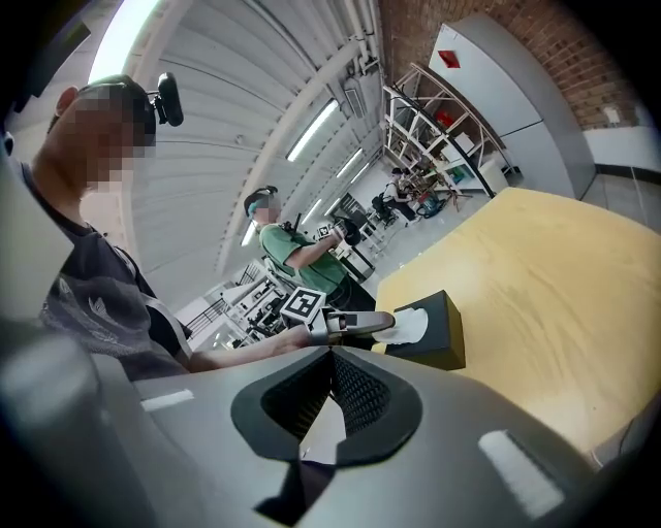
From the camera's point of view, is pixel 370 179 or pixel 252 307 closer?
pixel 252 307

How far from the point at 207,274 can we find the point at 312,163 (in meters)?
3.948

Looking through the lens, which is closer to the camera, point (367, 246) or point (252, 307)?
point (252, 307)

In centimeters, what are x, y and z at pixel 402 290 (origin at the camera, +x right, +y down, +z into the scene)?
(24.0, 7.9, 49.1)

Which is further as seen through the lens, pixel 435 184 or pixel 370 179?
pixel 370 179

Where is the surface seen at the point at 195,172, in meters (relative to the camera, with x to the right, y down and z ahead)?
(-1.661, -1.166, 1.411)

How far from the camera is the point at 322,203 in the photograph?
5.072 metres

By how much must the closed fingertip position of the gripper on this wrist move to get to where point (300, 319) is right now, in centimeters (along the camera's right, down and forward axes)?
(-4.3, 3.5, 14.7)

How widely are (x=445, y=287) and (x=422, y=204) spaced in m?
3.302

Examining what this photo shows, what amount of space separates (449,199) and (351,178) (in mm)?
3371

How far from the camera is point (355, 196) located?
5097 millimetres

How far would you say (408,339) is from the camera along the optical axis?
226 mm

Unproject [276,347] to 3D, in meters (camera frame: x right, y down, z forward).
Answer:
(-0.090, 0.135, 0.240)

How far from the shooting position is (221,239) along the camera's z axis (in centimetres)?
299.4

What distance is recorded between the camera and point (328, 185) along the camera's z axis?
4921 mm

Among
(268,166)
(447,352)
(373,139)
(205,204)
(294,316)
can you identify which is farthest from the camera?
(373,139)

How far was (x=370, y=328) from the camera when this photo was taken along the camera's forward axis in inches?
9.61

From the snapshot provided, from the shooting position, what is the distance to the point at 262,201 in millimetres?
899

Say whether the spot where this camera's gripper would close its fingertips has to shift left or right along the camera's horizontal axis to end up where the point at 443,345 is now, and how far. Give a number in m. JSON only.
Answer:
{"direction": "right", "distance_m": 0.161}

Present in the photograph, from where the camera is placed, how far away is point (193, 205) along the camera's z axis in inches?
69.49

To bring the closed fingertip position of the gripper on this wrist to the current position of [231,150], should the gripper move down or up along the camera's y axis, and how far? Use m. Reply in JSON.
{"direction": "up", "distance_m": 1.613}

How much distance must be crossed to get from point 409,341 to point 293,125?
9.508ft

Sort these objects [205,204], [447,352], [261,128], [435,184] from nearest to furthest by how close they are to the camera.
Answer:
[447,352] < [261,128] < [205,204] < [435,184]

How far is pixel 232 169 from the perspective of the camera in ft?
6.221

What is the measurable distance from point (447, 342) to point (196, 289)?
4.841 m

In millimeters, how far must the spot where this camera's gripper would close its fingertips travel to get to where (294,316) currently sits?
165

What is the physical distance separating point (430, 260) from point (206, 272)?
4482 millimetres
